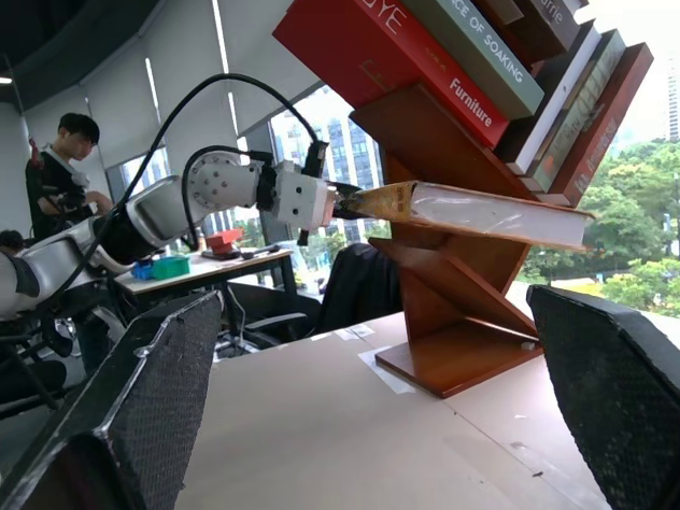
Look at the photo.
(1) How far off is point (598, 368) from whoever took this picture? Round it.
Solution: About 7 cm
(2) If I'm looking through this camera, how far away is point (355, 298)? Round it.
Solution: About 102 cm
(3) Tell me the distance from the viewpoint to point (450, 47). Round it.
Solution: About 37 cm
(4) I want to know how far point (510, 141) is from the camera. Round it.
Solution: About 42 cm
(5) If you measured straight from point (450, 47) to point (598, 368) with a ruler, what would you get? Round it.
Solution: About 36 cm
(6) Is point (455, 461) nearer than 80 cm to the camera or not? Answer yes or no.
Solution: Yes
